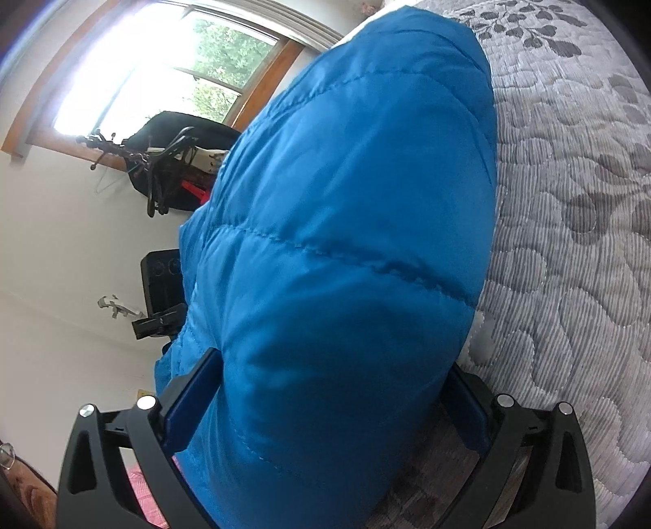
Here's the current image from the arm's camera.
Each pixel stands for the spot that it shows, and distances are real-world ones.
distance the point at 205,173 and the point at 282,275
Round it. 49 inches
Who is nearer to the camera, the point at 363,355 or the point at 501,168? the point at 363,355
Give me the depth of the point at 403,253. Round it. 3 inches
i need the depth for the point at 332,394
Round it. 3 inches
